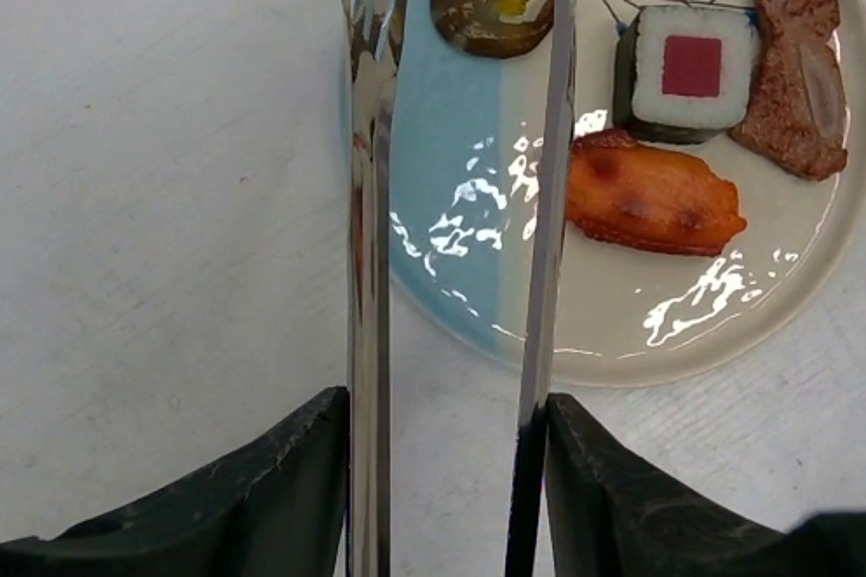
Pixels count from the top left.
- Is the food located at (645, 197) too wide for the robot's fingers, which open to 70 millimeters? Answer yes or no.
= No
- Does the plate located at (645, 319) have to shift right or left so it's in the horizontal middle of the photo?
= left
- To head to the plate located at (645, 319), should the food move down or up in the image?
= down
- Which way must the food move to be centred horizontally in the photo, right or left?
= left
